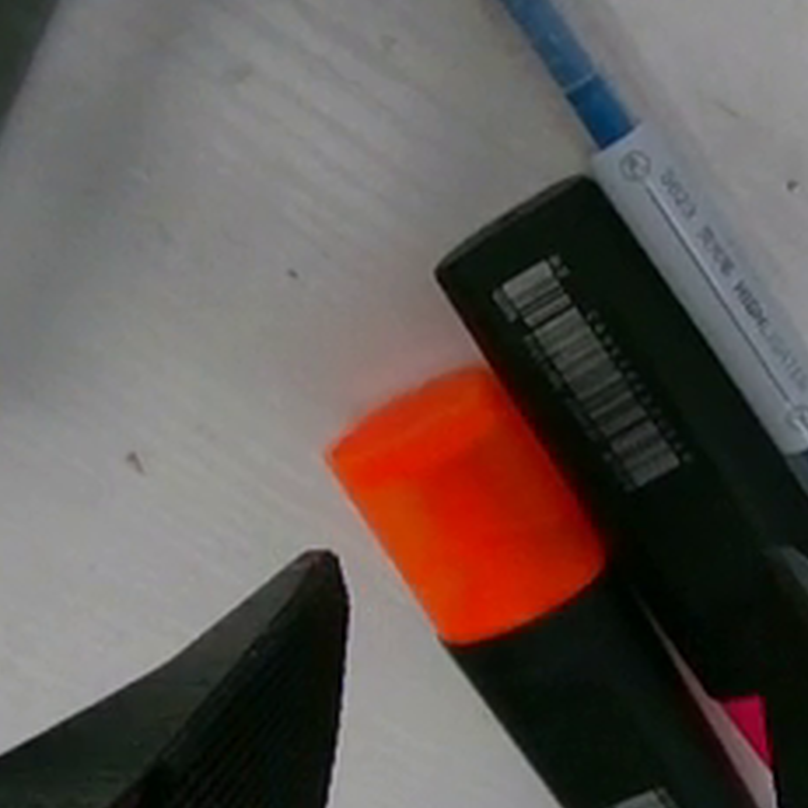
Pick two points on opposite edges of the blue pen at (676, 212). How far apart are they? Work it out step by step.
Physical size ≈ 1.2 cm
Endpoints: (639, 236), (713, 189)
Size in pixels = √((713 − 639)² + (236 − 189)²) = 88 px
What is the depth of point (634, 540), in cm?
18.4
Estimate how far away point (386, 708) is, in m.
0.21
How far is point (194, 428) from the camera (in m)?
0.20
